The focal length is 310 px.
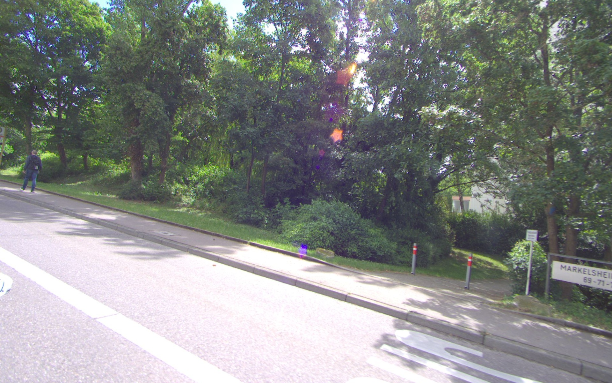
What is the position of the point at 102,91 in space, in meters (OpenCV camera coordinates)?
(-15.30, -7.80, 23.48)

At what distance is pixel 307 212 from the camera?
1187 centimetres

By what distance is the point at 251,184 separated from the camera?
20219 mm

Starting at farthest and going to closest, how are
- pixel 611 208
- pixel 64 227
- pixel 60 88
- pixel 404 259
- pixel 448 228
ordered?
pixel 60 88 > pixel 448 228 > pixel 404 259 > pixel 64 227 > pixel 611 208

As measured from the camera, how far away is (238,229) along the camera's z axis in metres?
12.3

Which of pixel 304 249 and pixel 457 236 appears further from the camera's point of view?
pixel 457 236

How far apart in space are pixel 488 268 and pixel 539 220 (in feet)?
22.7

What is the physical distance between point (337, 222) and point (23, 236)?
815cm

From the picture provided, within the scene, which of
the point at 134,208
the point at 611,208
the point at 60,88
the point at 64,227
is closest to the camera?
the point at 611,208

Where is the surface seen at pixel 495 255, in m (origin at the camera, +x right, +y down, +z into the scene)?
(13.93, 3.92, 23.27)

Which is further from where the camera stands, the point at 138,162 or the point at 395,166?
the point at 138,162

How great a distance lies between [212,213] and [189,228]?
20.6 ft

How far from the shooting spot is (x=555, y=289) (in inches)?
282

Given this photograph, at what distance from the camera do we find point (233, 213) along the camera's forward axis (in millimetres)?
15789

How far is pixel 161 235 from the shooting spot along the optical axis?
8501 millimetres

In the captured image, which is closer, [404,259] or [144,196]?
[404,259]

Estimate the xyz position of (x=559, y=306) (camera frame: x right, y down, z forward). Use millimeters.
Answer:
(4955, 2013, 6176)

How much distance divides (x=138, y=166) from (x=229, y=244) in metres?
11.8

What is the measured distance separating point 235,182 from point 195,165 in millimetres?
3224

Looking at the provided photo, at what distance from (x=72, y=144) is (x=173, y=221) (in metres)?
23.2

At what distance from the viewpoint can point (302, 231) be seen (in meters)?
10.3

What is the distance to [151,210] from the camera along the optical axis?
1348 cm

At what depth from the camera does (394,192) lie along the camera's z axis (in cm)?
1440
